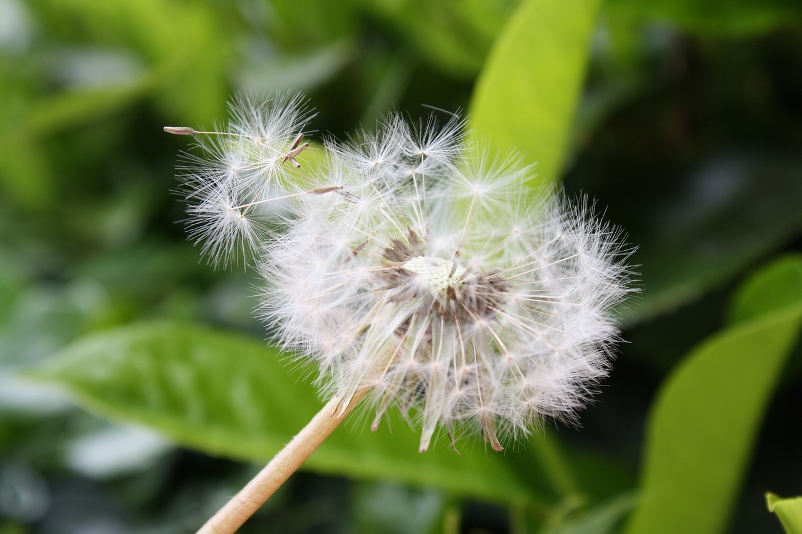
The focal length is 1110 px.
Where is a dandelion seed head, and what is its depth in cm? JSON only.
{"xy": [418, 270], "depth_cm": 10.3}
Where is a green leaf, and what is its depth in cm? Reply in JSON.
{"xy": [257, 408], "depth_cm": 15.0}
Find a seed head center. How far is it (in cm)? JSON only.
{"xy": [435, 272], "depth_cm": 10.3}
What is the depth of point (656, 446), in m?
0.136
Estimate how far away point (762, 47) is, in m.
0.187
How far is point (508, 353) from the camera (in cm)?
10.8
